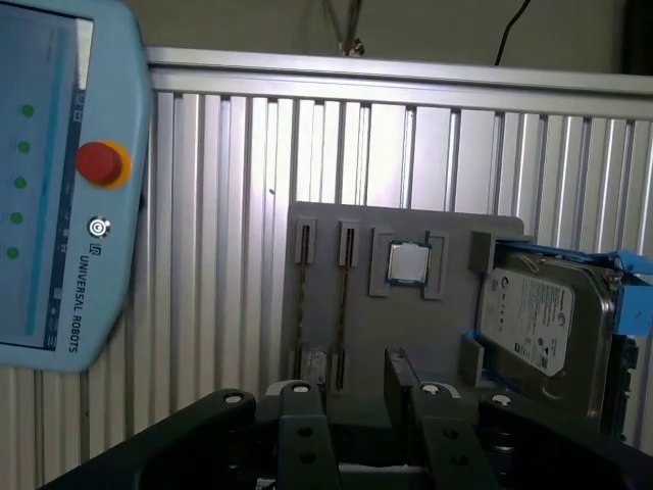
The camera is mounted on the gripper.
Point (363, 295) appears at a camera distance of 35.1 centimeters.
The distance between the camera and point (556, 335) comes out to 24.6 centimeters.
Ranking point (462, 16) and point (456, 93) by depth, the farther comes out as point (462, 16).
In the real scene, point (456, 93) and point (270, 56) are separated by 16.2 centimeters, point to point.
The scene depth at point (270, 56) is 33.6 centimeters.
